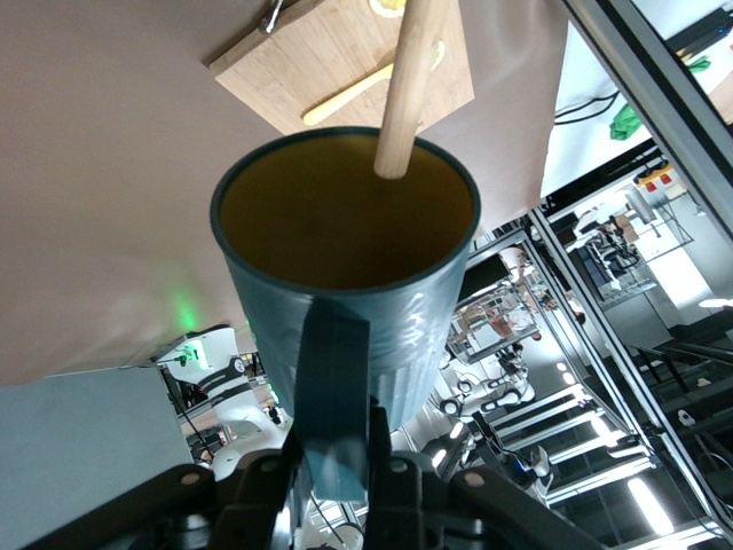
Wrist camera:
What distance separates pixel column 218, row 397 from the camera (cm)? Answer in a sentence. The camera is 112.7 cm from pixel column 218, row 397.
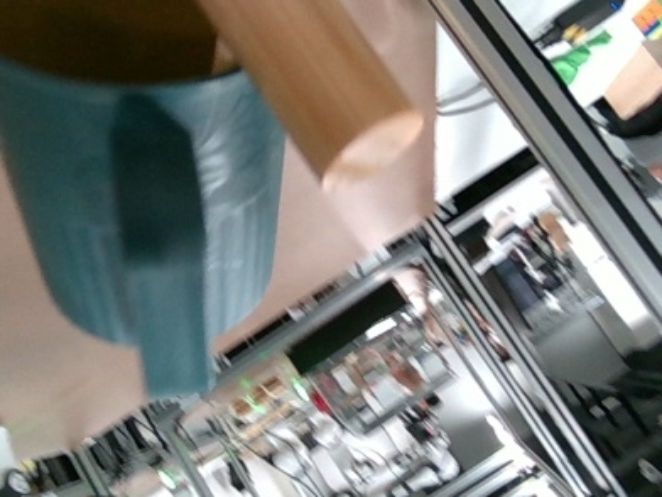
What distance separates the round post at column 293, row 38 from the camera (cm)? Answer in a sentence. The camera is 12.5 cm from the round post at column 293, row 38.
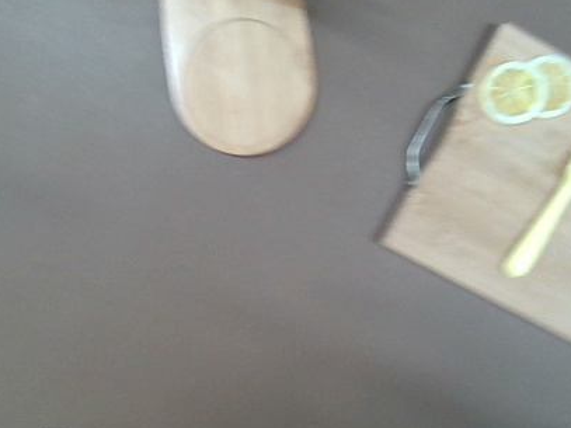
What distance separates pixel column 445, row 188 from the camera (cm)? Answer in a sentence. The camera is 54.5 cm from pixel column 445, row 188.
